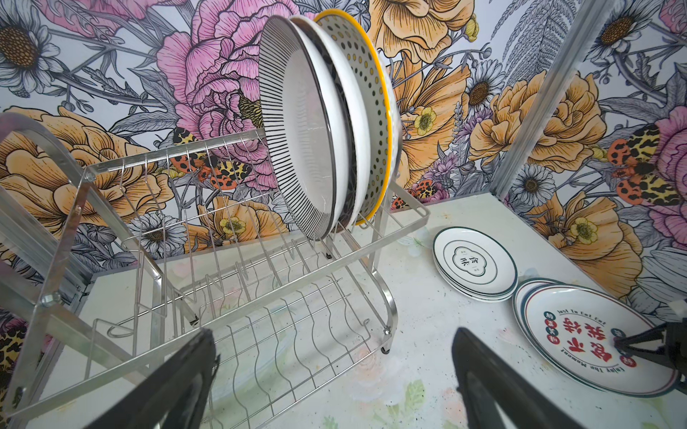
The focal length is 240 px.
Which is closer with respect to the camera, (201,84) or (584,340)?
(201,84)

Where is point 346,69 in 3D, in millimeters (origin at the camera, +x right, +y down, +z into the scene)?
(8, -92, 172)

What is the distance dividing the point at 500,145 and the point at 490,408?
2.679 feet

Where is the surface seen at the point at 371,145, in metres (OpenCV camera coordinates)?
(0.029, -0.046, 0.193)

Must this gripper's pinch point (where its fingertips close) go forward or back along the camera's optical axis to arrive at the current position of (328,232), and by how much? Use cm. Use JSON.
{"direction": "forward", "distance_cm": 12.3}

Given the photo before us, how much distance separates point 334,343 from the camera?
1.500 feet

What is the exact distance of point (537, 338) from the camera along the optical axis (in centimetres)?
46.4

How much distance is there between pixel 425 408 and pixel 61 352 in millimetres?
656

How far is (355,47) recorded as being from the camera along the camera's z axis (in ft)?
0.64

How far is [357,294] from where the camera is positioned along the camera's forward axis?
53.1 cm

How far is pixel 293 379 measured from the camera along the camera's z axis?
16.34 inches

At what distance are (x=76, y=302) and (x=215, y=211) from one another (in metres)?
0.37

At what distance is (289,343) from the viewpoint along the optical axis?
45.8cm

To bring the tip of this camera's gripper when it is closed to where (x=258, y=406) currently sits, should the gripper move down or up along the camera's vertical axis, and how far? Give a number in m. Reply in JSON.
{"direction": "down", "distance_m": 0.249}

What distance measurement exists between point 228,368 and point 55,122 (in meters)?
0.48

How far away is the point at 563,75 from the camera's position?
598 millimetres

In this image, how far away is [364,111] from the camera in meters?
0.18

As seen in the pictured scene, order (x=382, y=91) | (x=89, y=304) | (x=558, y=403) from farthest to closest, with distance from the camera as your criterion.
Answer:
(x=89, y=304)
(x=558, y=403)
(x=382, y=91)

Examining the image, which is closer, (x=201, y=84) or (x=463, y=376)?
(x=463, y=376)

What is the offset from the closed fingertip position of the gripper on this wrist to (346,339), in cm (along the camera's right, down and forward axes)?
(2.4, 18.6, 36.9)

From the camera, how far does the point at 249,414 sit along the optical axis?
1.252 ft

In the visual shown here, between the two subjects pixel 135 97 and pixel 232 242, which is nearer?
pixel 135 97

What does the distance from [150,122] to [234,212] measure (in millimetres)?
239

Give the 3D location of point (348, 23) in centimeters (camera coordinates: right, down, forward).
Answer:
(1.1, -13.8, 19.3)

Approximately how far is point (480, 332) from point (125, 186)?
75.9cm

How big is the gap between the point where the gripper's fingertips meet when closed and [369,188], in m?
0.14

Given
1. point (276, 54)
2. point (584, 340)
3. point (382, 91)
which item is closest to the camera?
point (382, 91)
